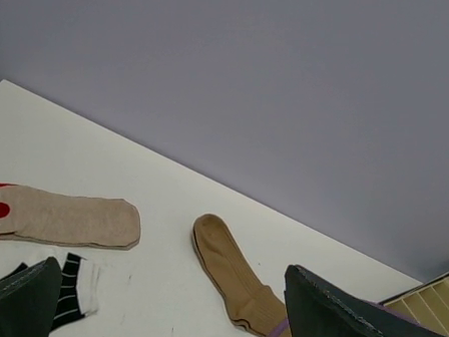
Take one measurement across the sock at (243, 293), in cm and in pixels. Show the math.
Actual size ≈ 18.8 cm
Opposite edges: (194, 225), (271, 331)
Size in the image = sqrt((271 - 194)^2 + (331 - 225)^2) = 131 px
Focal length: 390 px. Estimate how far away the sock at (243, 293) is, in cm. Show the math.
Depth = focal length * actual size / size in the image = 390 * 18.8 / 131 = 56.0 cm
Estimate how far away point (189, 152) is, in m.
0.679
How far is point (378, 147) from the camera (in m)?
0.617
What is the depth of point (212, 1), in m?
0.508
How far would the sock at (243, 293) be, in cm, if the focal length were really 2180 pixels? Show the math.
Depth = focal length * actual size / size in the image = 2180 * 18.8 / 131 = 312.9 cm
